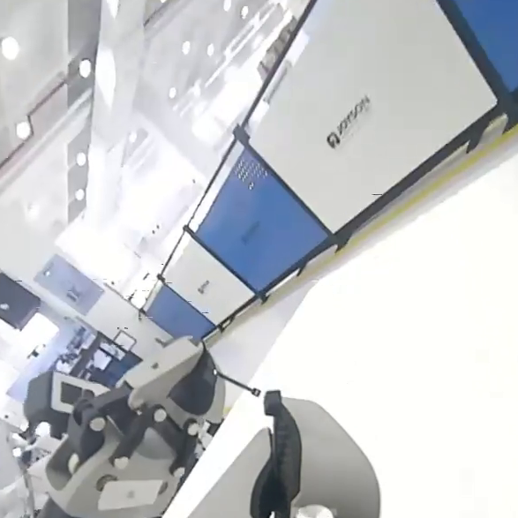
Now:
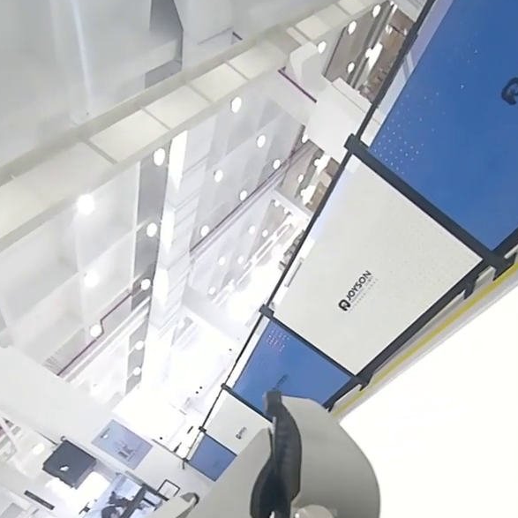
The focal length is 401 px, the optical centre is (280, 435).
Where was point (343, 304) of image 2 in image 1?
[332, 139]
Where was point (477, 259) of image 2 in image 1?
[492, 100]
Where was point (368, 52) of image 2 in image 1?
out of view
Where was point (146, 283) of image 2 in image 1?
[85, 67]
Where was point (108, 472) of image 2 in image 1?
[55, 315]
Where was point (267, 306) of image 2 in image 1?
[242, 128]
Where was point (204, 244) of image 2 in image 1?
[163, 16]
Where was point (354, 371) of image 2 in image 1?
[332, 229]
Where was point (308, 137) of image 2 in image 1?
out of view
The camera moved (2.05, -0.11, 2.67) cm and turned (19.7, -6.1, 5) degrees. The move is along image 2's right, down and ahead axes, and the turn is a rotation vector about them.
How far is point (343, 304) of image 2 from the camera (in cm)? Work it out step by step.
Match in image 1: (332, 139)
Lens distortion: small
With the camera's turn undone = (332, 139) rotated by (-19.7, 6.1, -5) degrees = (347, 307)
Shift in x = 347 - 343 = 4 px, too small to triangulate
Depth ~ 288.4 cm
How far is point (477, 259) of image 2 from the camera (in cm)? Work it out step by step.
Match in image 1: (492, 100)
Lens distortion: small
With the camera's turn undone = (492, 100) rotated by (-19.7, 6.1, -5) degrees = (480, 262)
Shift in x = 480 - 477 = 3 px, too small to triangulate
Depth ~ 227.6 cm
